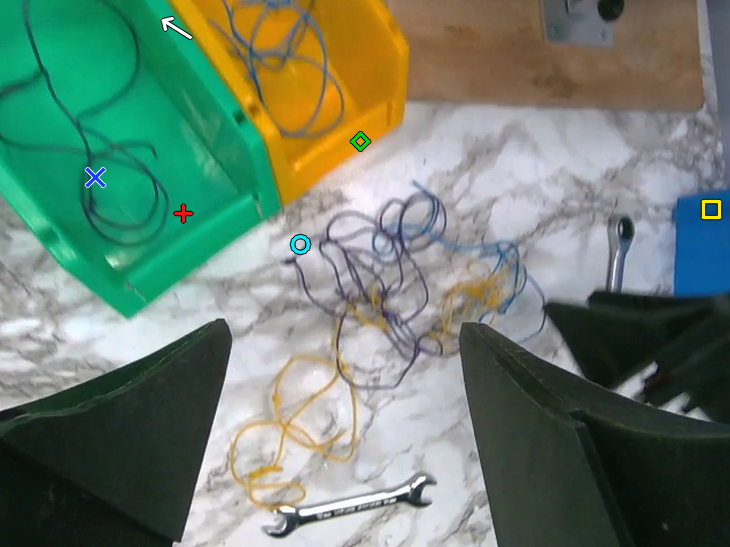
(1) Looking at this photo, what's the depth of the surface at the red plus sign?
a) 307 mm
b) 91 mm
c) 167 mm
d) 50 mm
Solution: a
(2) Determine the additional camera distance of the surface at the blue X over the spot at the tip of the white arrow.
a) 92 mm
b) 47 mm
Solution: b
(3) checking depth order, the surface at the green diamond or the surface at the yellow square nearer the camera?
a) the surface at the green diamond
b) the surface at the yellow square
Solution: a
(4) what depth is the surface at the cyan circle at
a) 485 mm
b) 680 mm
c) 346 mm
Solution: c
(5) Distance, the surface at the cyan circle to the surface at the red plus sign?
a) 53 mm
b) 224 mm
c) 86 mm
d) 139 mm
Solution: c
